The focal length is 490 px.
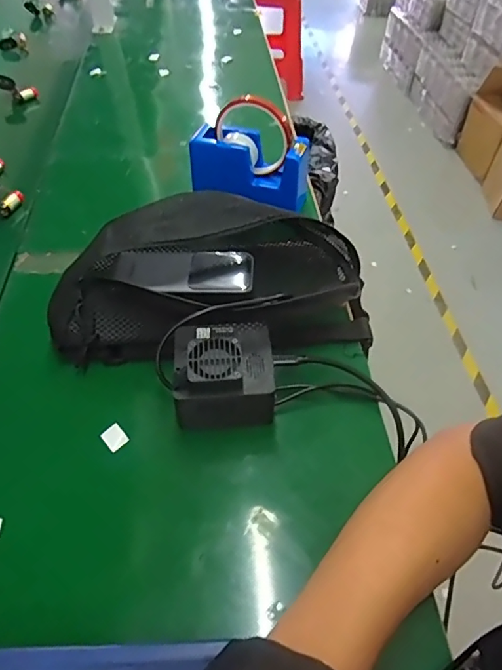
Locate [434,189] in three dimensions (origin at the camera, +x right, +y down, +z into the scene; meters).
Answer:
(0.739, -0.584, 1.970)

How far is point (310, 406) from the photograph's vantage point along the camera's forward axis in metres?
0.41

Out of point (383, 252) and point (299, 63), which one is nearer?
point (383, 252)

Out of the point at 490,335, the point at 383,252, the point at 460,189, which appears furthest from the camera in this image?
the point at 460,189

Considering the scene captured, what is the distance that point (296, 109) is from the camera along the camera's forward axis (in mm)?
2468

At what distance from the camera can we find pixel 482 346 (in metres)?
1.45

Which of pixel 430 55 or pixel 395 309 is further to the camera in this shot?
pixel 430 55

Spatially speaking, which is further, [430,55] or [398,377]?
[430,55]

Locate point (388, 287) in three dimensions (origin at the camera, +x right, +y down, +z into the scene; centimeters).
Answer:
(44.0, -15.2, 156.9)

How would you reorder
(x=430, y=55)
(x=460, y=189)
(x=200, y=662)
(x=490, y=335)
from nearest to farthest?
(x=200, y=662) → (x=490, y=335) → (x=460, y=189) → (x=430, y=55)

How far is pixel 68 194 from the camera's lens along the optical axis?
612 mm

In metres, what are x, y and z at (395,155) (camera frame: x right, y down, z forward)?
(0.629, -0.784, 2.135)

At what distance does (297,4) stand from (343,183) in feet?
3.37

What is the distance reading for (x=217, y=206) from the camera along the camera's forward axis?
1.589ft

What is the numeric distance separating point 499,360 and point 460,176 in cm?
98.6

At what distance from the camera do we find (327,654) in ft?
0.68

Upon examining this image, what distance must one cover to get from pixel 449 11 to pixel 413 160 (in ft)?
2.93

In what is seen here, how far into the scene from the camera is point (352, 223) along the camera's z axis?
1.77 meters

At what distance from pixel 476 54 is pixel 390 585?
8.375 feet

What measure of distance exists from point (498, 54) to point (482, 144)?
42.7cm

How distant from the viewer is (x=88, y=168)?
2.171 feet

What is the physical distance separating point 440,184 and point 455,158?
0.20 m

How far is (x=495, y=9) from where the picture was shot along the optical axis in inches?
77.13
